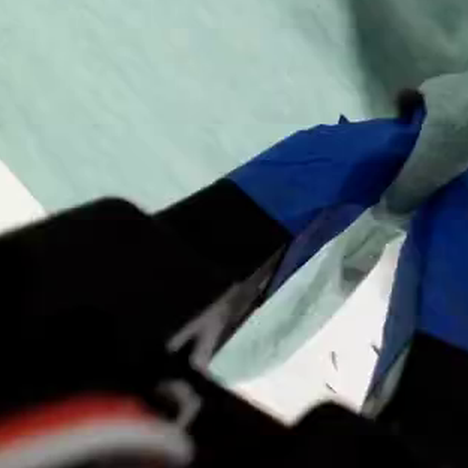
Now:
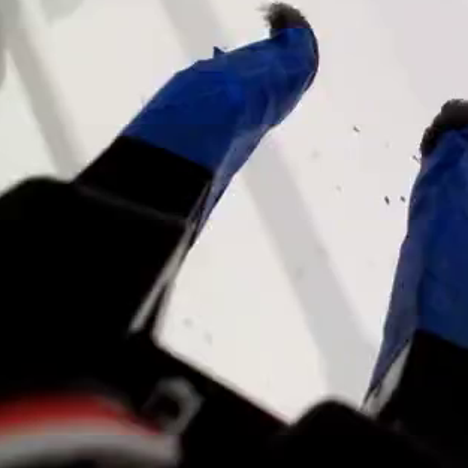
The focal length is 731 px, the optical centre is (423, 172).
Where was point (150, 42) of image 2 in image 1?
out of view
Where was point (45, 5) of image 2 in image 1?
out of view
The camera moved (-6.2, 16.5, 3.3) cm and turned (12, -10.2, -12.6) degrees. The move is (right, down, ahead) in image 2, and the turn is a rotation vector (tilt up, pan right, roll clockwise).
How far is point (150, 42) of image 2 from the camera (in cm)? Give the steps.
Same point in image 1: out of view, so can't triangulate
Depth ≈ 36.8 cm
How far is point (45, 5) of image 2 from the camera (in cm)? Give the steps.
Same point in image 1: out of view, so can't triangulate
Depth ≈ 41.0 cm
